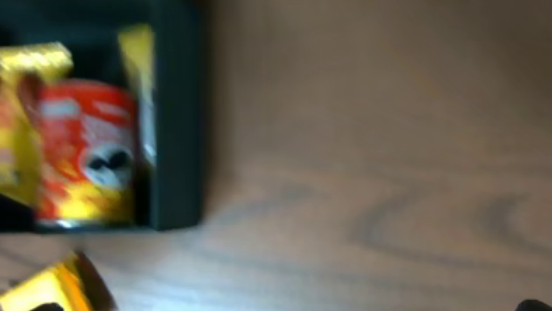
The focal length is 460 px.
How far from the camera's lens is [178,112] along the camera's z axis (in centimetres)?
33.0

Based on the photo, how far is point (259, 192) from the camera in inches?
14.13

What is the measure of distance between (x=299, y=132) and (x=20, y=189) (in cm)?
22.8

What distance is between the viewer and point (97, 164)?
12.44 inches

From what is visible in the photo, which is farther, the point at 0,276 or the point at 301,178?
the point at 0,276

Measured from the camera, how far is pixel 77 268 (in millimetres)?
376

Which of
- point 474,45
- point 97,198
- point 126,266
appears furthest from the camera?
point 126,266

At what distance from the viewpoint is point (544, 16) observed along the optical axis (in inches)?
13.29

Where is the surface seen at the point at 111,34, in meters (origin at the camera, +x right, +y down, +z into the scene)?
(-0.141, -0.104, 0.394)

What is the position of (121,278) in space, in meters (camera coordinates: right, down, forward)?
(-0.127, 0.100, 0.370)

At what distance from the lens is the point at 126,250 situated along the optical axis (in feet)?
1.220

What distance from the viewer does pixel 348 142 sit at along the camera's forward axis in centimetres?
35.2

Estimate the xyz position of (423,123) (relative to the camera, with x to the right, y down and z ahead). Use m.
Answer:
(0.112, -0.024, 0.344)

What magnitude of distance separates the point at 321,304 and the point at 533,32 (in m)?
0.258

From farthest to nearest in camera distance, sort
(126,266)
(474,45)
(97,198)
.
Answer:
(126,266) > (474,45) > (97,198)

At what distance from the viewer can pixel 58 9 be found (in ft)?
1.202

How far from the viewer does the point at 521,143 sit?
33.0 centimetres

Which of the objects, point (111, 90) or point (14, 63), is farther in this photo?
point (14, 63)

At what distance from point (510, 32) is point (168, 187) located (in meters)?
0.275

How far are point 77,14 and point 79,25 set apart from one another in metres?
0.017

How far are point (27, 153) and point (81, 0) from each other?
0.417 ft

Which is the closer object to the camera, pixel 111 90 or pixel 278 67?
pixel 111 90

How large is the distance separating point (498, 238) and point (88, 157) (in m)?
0.296
